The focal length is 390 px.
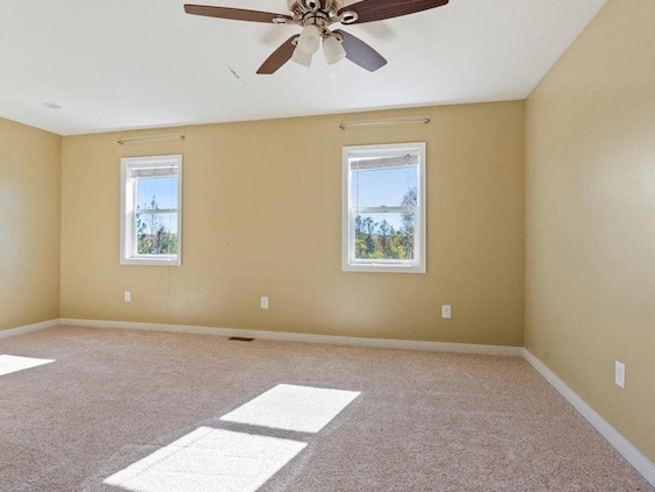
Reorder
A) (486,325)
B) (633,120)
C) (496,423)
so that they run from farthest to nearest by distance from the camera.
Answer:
1. (486,325)
2. (496,423)
3. (633,120)

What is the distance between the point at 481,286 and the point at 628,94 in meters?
2.15

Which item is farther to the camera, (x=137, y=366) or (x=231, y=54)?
(x=137, y=366)

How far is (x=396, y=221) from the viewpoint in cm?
409

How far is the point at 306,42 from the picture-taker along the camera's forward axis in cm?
207

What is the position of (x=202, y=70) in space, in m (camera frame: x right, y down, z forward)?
(-0.99, -1.39, 3.03)

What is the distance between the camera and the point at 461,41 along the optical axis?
8.65ft

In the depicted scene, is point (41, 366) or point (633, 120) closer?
point (633, 120)

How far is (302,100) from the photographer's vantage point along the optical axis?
12.2ft

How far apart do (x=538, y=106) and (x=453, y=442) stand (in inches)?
108

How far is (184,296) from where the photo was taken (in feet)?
14.8

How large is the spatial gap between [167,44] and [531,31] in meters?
2.39

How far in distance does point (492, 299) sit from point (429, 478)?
2.37 m

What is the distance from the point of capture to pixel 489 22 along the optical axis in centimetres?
241

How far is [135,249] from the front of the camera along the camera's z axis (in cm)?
478

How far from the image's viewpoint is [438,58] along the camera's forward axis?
2885 mm

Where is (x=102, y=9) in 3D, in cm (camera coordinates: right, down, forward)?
(-131, -137, 220)

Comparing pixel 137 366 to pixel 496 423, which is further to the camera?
pixel 137 366

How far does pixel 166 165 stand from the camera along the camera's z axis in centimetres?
466

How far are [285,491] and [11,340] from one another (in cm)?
399

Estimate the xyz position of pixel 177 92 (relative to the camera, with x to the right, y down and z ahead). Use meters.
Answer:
(-1.37, -1.39, 3.47)

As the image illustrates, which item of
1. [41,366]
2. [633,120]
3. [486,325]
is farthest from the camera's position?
[486,325]

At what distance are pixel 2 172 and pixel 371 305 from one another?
4.24m
